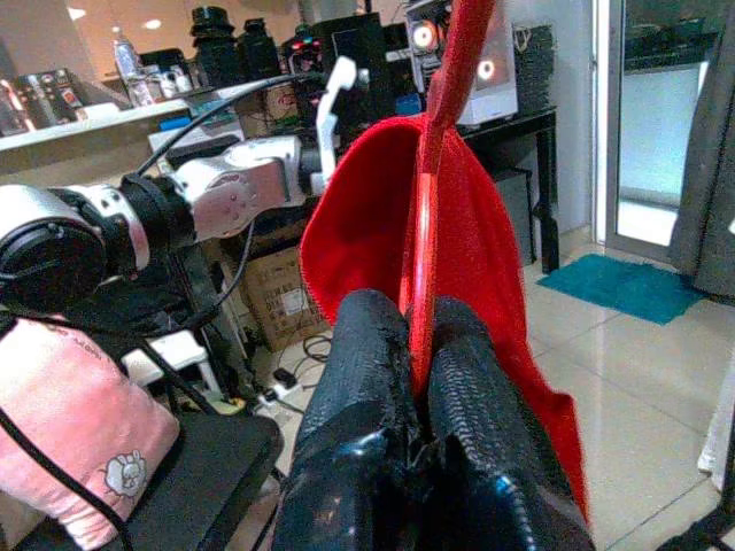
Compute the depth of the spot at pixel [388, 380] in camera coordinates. 2.5 inches
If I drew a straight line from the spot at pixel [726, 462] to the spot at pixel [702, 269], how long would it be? 28.3 inches
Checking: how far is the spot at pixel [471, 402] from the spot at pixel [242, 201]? 14.3 inches
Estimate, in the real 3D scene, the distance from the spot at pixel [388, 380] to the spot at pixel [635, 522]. 45.1 inches
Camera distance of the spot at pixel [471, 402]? 2.4 inches
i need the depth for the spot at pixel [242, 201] 15.6 inches
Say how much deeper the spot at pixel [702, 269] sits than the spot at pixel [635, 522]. 18.3 inches
